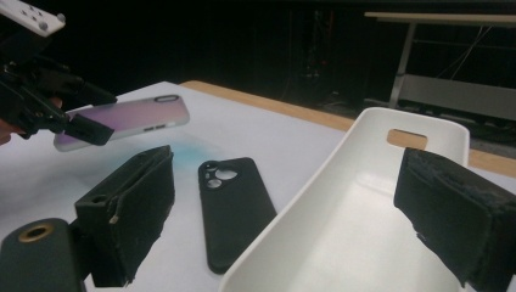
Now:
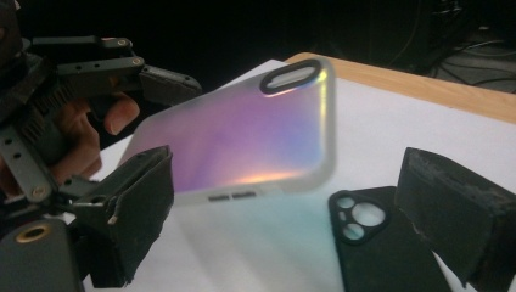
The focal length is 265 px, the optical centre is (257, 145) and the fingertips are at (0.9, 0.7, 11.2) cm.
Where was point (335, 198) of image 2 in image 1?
[204, 165]
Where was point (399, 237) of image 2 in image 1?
[244, 184]
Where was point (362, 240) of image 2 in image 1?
[218, 188]
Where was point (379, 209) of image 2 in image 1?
[233, 170]
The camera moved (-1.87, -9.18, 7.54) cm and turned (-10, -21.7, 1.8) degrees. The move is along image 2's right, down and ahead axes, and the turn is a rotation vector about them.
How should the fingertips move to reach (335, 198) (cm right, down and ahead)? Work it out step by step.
Same point in image 1: (204, 165)
Lens distortion: small
With the camera's turn undone = (204, 165) rotated by (10, 21.7, -1.8) degrees = (306, 118)
Shift in y = 118 - 198 = -80 px
Pixels from centre = 118 - 145 = -27 px
Depth = (focal length * move down - pixels from centre * move ahead) / shift = (265 * (-9.18) - (-27) * 7.54) / (-80) = (-2432.7 - (-203.58)) / (-80) = -2229.12 / (-80) = 27.9 cm
Right of the camera = (x - centre x) * depth / focal length = (335 - 257) * 27.9 / 265 = 8.2 cm
Down from the camera = (y - centre y) * depth / focal length = (198 - 145) * 27.9 / 265 = 5.6 cm
Offset = (right, down, depth) - fingertips = (8.2, 5.6, 27.9) - (0.9, 0.7, 11.2) = (7.3, 4.9, 16.7) cm
Between the fingers? no
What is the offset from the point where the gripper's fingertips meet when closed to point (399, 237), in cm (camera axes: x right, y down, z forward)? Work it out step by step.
Same point in image 1: (244, 184)
Lens distortion: small
With the camera's turn undone = (244, 184) rotated by (10, 21.7, -1.8) degrees = (348, 137)
Shift in y = 137 - 237 = -100 px
Pixels from centre = 137 - 145 = -8 px
Depth = (focal length * move down - pixels from centre * move ahead) / shift = (265 * (-9.18) - (-8) * 7.54) / (-100) = (-2432.7 - (-60.32)) / (-100) = -2372.38 / (-100) = 23.7 cm
Right of the camera: about 12.8 cm
Down from the camera: about 8.4 cm
Offset = (right, down, depth) - fingertips = (12.8, 8.4, 23.7) - (0.9, 0.7, 11.2) = (11.9, 7.7, 12.5) cm
Between the fingers? no
